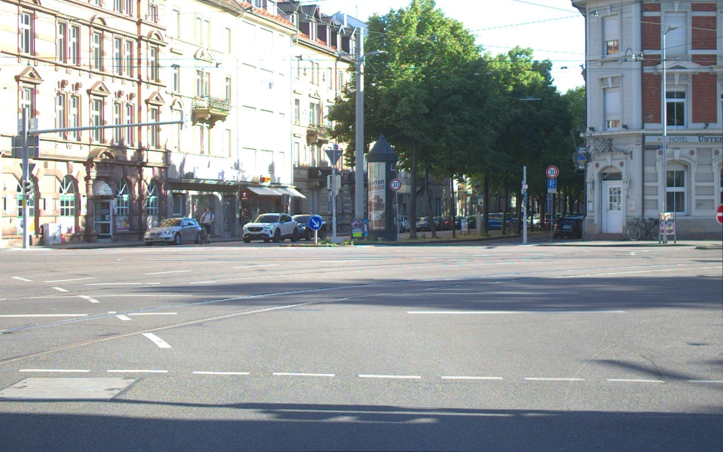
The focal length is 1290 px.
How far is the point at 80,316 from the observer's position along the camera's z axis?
16277 mm

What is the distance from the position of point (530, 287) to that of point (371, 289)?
108 inches

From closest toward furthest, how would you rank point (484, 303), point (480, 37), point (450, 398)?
point (450, 398)
point (484, 303)
point (480, 37)

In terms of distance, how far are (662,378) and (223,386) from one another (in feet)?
12.7

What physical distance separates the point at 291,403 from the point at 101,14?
61.2 m

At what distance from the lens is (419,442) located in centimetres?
813

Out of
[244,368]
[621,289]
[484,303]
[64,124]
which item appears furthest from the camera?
[64,124]

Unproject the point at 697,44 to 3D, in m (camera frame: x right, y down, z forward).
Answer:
(15.11, -7.85, 57.61)

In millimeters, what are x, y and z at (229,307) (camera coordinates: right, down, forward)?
(-1737, 1149, 17356)

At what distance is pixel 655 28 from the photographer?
57455 mm

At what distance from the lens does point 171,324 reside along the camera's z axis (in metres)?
15.0

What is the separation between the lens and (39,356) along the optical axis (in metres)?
11.9

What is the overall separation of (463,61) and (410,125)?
15.2 ft

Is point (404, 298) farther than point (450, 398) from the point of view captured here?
Yes

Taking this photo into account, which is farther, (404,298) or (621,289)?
(621,289)

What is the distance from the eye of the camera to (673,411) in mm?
9394

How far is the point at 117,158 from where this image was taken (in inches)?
2696

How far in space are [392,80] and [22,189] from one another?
19678 mm

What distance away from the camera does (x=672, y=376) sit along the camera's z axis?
37.1ft

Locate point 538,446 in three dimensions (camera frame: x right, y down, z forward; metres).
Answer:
(1.13, 1.41, 8.16)

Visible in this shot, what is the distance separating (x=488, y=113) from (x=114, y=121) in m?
20.1

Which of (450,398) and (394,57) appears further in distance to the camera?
(394,57)

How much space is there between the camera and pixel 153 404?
366 inches
